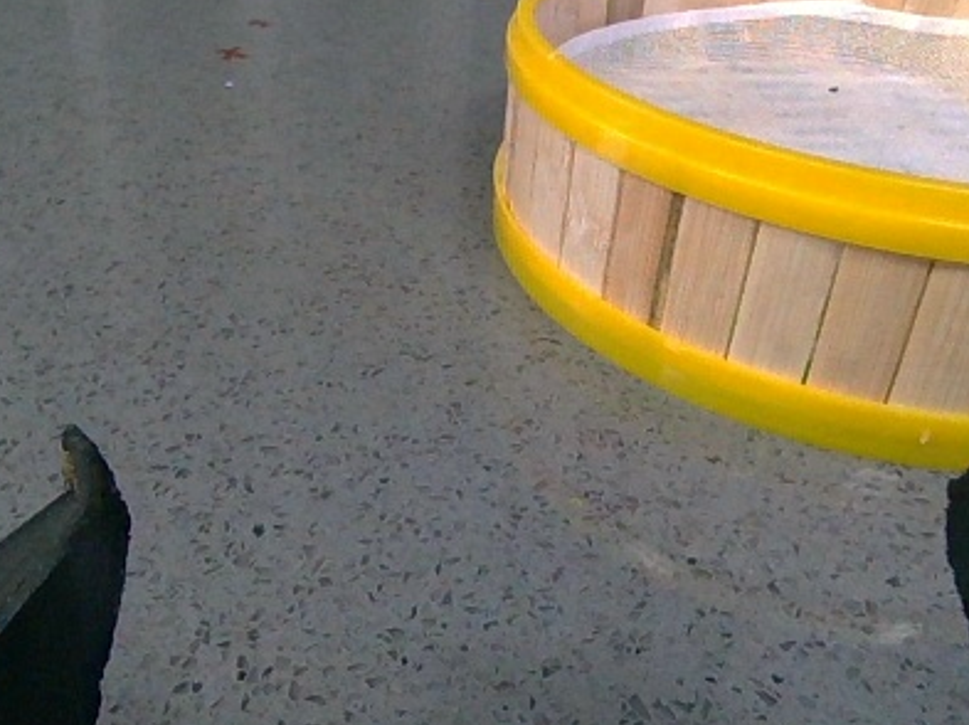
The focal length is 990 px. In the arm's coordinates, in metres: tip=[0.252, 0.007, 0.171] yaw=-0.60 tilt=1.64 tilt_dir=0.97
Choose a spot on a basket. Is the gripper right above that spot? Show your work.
Basket: at (861, 309)
Going straight down, the gripper lands: below the picture
Error right in the picture: about 0.082 m
Error up in the picture: about 0.103 m
Picture right, in the arm's axes = (cos(yaw), sin(yaw)) = (cos(-0.60), sin(-0.60)) = (0.825, -0.565)
Picture up, in the arm's axes = (-sin(yaw), cos(yaw)) = (0.565, 0.825)
Move = error right * picture right + error up * picture up = 0.082 * (0.825, -0.565) + 0.103 * (0.565, 0.825) = (0.126, 0.039) m
Target = tip + move = (0.252, 0.007) + (0.126, 0.039) = (0.378, 0.046) m
Length of the move = sqrt(0.126^2 + 0.039^2) = 0.132 m
Lined up (within 0.02 m)? 0.132 >= 0.02, so no
